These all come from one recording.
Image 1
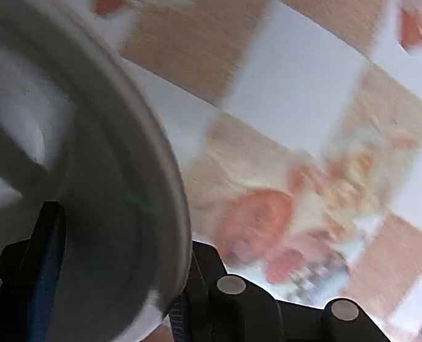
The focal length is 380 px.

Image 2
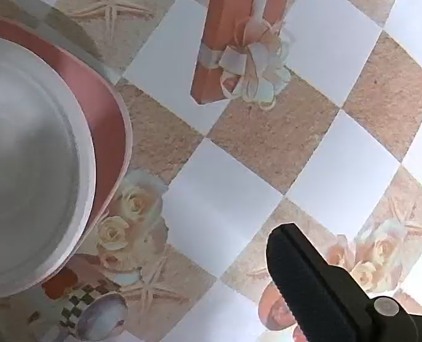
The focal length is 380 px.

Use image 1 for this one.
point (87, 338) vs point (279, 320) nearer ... Point (279, 320).
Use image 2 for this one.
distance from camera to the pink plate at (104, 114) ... 18.1 cm.
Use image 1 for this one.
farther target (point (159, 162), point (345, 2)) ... Point (345, 2).
